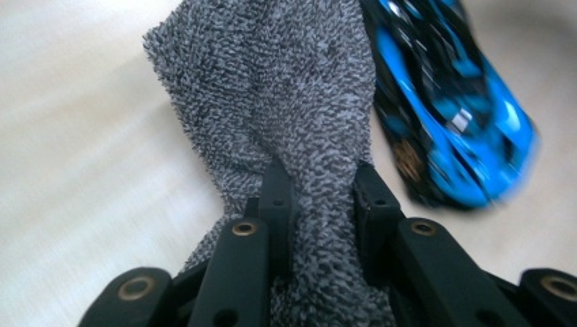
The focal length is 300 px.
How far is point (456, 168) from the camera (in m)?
0.139
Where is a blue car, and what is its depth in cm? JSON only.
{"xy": [457, 124], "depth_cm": 14.1}
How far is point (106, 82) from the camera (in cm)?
14.2
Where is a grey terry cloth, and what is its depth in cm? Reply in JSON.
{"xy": [263, 61], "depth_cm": 9.7}
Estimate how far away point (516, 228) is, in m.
0.154
